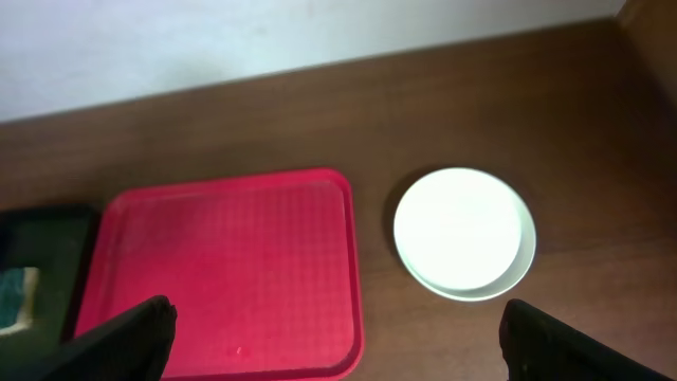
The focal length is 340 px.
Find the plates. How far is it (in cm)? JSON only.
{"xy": [464, 232], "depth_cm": 49.2}
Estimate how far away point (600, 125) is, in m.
0.550
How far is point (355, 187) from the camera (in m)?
0.551
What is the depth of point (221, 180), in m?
0.571
